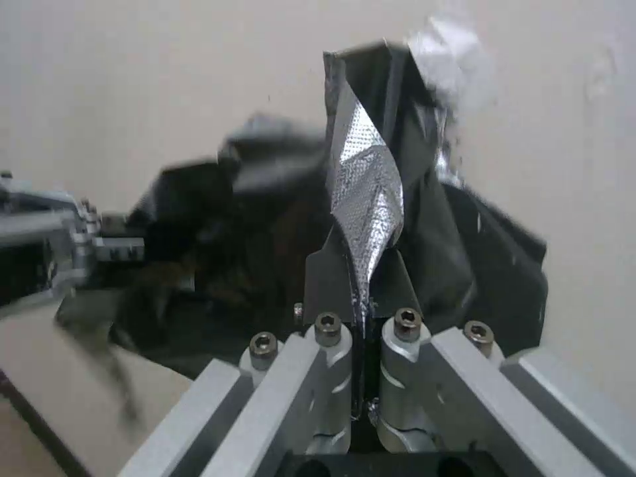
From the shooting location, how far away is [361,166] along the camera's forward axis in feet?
0.424

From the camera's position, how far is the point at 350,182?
12.9cm

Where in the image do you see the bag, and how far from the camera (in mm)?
[366,185], 126 mm

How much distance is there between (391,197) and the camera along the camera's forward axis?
4.81 inches
